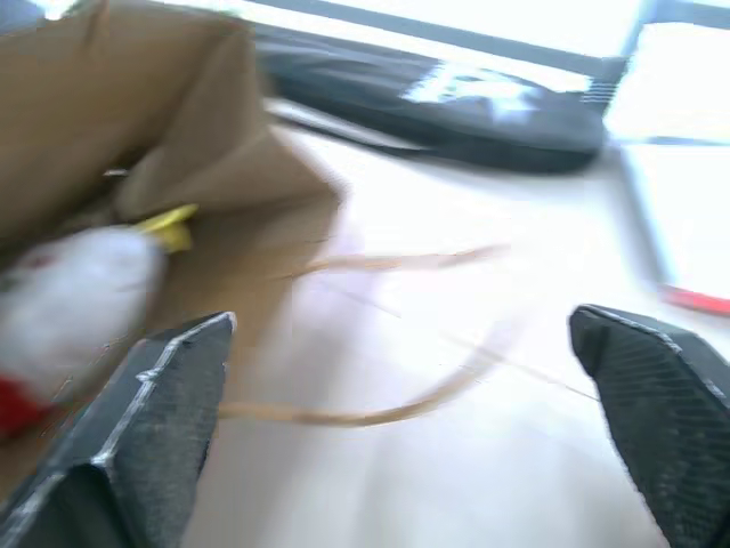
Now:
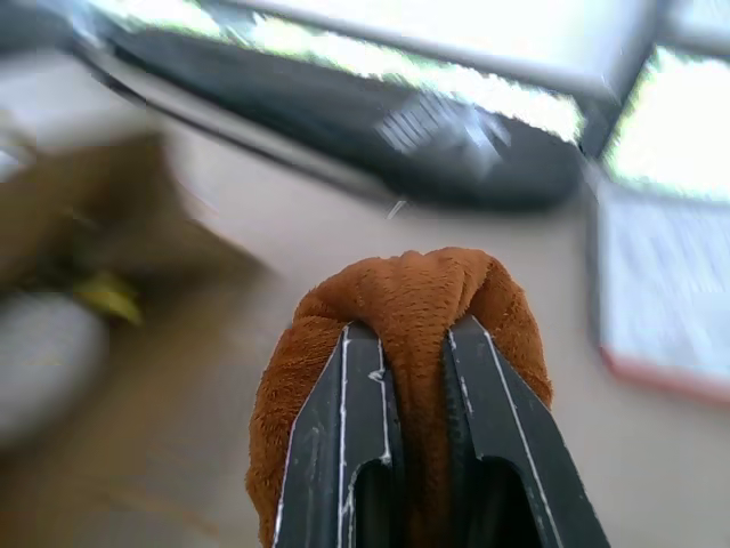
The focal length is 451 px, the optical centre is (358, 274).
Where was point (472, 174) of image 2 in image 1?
[508, 131]
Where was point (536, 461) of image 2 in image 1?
on the gripper
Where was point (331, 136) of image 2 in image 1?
[357, 103]
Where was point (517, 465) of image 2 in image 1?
on the gripper
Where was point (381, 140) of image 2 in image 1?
[411, 104]
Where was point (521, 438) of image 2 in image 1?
on the gripper
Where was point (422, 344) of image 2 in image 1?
moved
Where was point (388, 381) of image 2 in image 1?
on the gripper
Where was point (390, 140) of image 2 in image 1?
[420, 103]
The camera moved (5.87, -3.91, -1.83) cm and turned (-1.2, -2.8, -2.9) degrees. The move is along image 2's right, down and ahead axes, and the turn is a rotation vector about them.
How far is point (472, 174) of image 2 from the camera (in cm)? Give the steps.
In image 1: (508, 131)
Lens distortion: small
Corrected for the turn = (508, 131) rotated by (1.2, 2.8, 2.9) degrees = (542, 126)
Parallax in x = 542 - 472 = 70 px
Pixels from centre = 542 - 358 = 184 px
Depth = (focal length * move right - pixels from centre * move ahead) / parallax = (451 * 5.87 - 184 * (-1.83)) / 70 = (2647.37 - (-336.72)) / 70 = 2984.09 / 70 = 42.6 cm
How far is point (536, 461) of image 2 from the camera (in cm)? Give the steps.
In image 1: it moves with the camera, so can't triangulate
Estimated depth: about 5.9 cm
